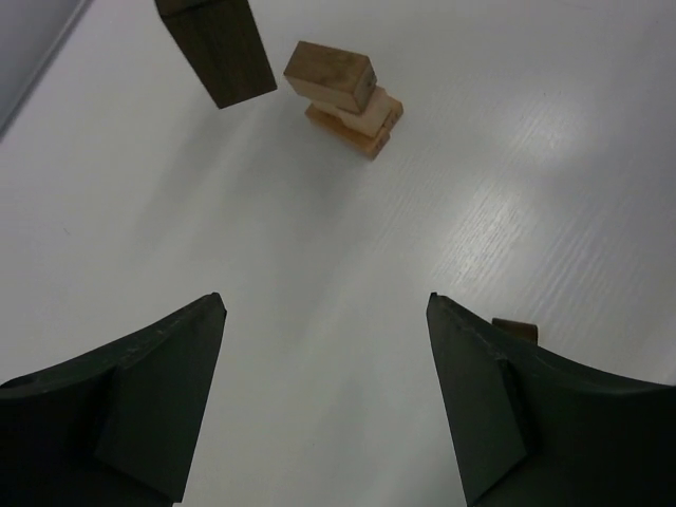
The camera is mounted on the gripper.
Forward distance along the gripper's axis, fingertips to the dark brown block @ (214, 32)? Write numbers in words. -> eight centimetres
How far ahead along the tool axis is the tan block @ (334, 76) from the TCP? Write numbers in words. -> twenty centimetres
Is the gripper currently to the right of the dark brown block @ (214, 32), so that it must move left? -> yes
